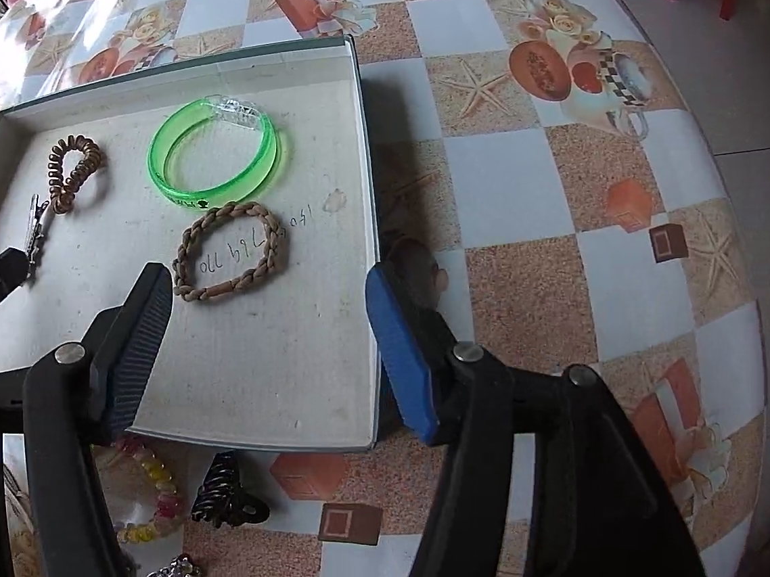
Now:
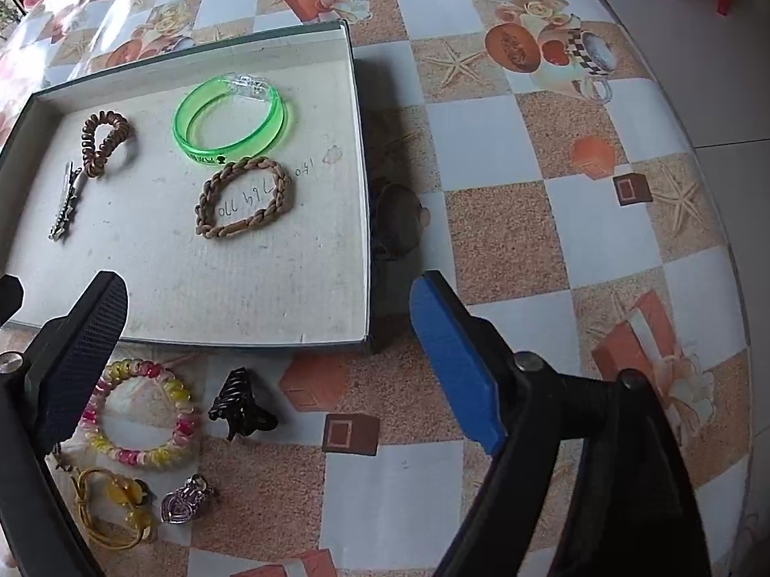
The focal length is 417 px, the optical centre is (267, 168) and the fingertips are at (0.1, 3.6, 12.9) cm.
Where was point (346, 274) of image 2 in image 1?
[350, 351]
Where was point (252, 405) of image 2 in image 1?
[241, 494]
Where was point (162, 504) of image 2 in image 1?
out of view
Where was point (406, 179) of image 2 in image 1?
[420, 233]
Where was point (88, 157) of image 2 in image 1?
[54, 190]
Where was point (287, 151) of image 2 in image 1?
[280, 195]
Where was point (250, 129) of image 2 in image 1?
[237, 166]
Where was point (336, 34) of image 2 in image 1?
[339, 50]
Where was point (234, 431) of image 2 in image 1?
[221, 520]
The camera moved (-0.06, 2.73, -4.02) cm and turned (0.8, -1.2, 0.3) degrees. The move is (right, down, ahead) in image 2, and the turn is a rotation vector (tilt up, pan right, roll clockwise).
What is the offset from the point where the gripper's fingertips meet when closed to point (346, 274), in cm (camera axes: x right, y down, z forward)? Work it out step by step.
Same point in image 1: (350, 351)
Lens distortion: too large to triangulate
Depth ≈ 20.5 cm
Right of the camera ≈ 4.1 cm
Down from the camera ≈ 5.4 cm
From the fingertips = (right, down, depth) − fingertips = (4.1, 5.4, 20.5) − (0.1, 3.6, 12.9) = (4.0, 1.8, 7.6) cm
Between the fingers? no
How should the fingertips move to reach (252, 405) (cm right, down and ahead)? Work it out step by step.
Same point in image 1: (241, 494)
Lens distortion: too large to triangulate
Depth ≈ 17.0 cm
Right of the camera ≈ -0.7 cm
Down from the camera ≈ 11.0 cm
From the fingertips = (right, down, depth) − fingertips = (-0.7, 11.0, 17.0) − (0.1, 3.6, 12.9) = (-0.8, 7.4, 4.1) cm
Between the fingers? no
